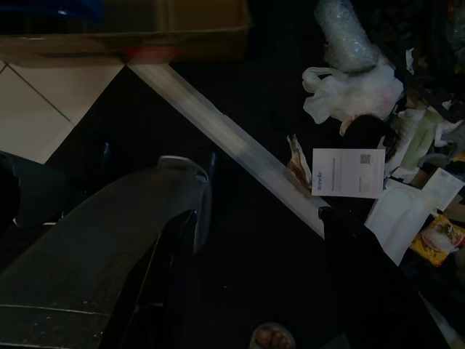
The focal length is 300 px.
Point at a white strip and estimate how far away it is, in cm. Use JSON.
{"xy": [219, 127], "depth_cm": 64.3}
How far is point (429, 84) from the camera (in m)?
0.585
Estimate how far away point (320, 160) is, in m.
0.631
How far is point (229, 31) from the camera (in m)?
0.417
